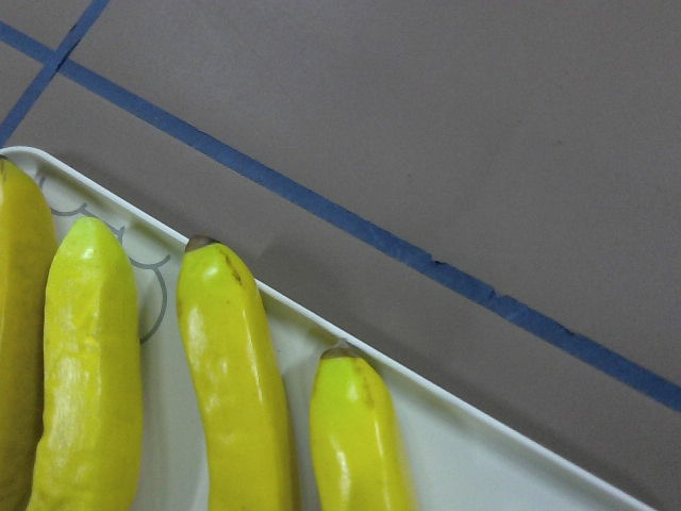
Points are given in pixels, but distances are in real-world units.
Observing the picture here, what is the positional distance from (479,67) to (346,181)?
3.39 inches

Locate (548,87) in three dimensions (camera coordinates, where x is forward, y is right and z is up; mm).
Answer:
(235, 99, 81)

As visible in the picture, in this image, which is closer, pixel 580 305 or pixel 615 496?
pixel 615 496

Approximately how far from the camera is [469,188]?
22.9 centimetres

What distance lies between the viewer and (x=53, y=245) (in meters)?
0.240

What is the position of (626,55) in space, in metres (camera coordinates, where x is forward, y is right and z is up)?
(0.234, 0.135, 0.096)

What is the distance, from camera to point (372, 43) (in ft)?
0.827

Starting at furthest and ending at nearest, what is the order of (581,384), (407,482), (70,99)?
(70,99), (581,384), (407,482)

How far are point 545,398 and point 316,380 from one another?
0.096 metres

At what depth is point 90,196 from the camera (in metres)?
0.251

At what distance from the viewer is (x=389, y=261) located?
22.7 cm

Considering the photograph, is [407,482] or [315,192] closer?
[407,482]

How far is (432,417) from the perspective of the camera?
0.683ft

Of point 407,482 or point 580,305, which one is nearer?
point 407,482

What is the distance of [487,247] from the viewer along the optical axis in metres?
0.222

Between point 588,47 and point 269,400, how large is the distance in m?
0.219

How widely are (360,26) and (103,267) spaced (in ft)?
0.565

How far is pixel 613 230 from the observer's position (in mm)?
217

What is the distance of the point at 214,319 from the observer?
0.630 ft

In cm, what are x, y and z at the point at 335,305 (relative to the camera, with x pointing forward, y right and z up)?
(22.6, -0.2, -2.1)

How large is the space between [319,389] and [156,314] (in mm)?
94

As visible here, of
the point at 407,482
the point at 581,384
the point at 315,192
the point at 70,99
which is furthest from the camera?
the point at 70,99
